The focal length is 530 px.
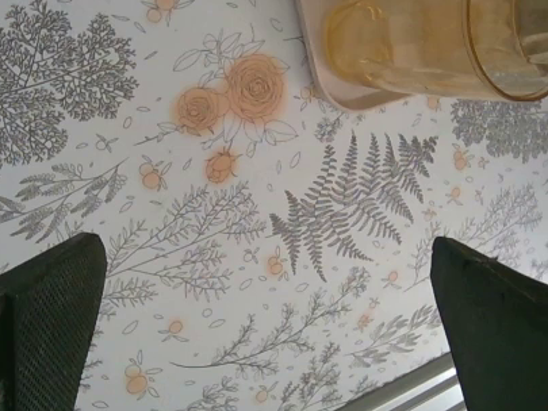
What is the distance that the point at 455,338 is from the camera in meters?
0.13

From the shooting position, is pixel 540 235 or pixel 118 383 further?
pixel 540 235

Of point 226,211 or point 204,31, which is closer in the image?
point 204,31

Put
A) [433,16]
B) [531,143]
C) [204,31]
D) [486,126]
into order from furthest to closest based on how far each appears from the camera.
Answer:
[531,143] > [486,126] > [204,31] > [433,16]

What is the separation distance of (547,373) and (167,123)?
0.27 metres

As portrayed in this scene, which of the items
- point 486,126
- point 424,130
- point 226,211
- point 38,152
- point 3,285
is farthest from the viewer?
point 486,126

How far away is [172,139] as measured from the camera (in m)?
0.32

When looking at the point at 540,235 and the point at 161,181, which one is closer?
the point at 161,181

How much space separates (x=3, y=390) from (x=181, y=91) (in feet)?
0.82

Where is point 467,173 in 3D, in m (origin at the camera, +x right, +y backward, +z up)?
(0.162, -0.445, 0.027)

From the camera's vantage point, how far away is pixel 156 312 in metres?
0.34

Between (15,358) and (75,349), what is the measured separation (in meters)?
0.03

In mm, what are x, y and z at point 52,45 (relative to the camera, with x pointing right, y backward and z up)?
(-122, -283, 88)

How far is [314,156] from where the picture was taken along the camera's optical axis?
0.37m

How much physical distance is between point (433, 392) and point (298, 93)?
0.29 meters

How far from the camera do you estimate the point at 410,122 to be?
40.8cm

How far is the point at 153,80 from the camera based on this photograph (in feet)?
1.02

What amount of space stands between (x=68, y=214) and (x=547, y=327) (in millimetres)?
270

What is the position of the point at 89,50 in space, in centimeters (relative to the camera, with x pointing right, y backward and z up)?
(-10.4, -29.3, 8.8)

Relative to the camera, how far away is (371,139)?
39.3 centimetres

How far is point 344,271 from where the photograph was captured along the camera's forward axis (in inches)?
15.83

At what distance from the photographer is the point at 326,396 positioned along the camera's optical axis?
1.362 feet

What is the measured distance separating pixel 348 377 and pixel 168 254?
0.603 ft
